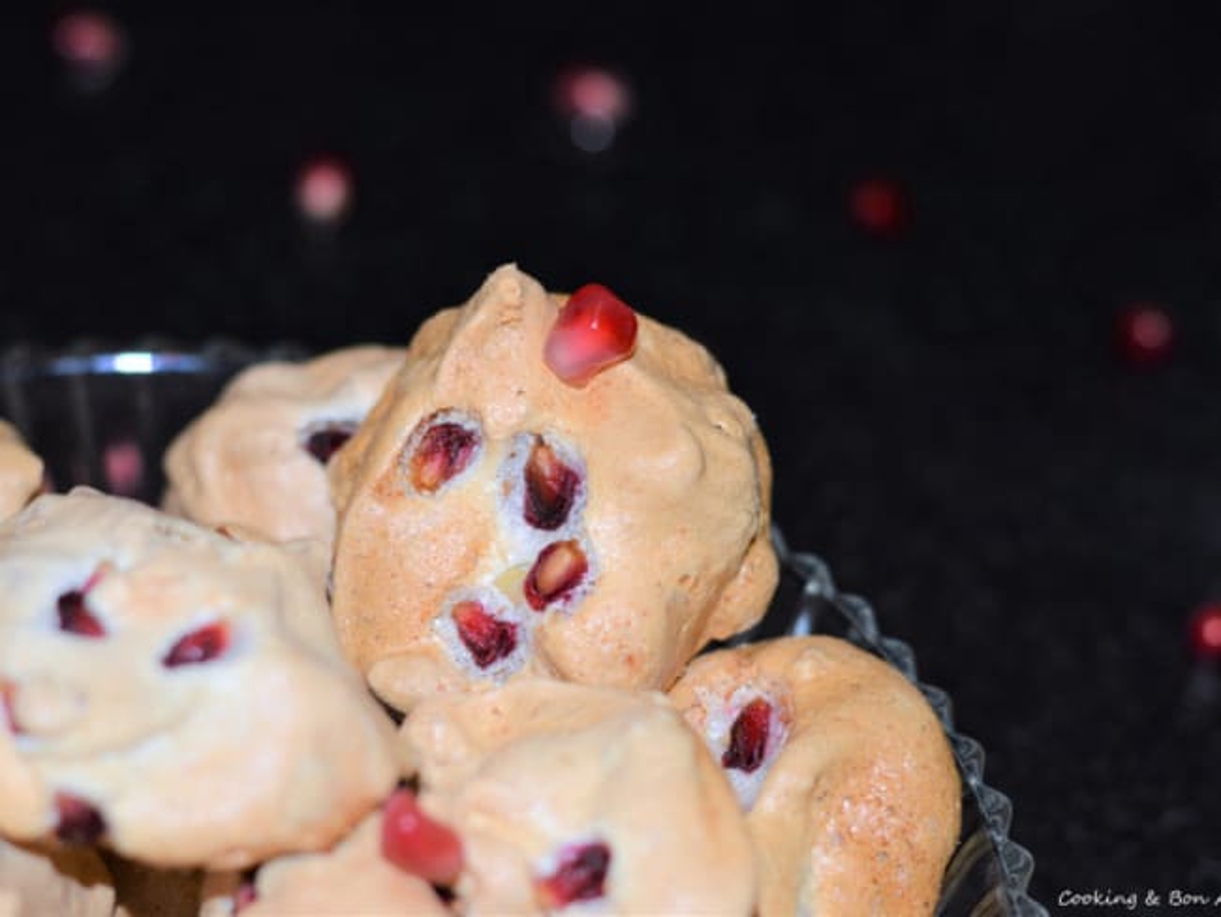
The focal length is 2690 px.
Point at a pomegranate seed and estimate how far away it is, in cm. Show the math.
Position in the image: (590, 335)
Edges: (556, 374), (618, 297)
Apparent size = √((618 - 556)² + (374 - 297)²) = 99 px
True size ≈ 1.1 cm
Distance from the camera = focal length × true size / apparent size = 2690 × 1.1 / 99 = 29.9 cm
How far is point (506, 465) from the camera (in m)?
0.29
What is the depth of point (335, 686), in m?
0.27
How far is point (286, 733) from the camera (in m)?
0.26
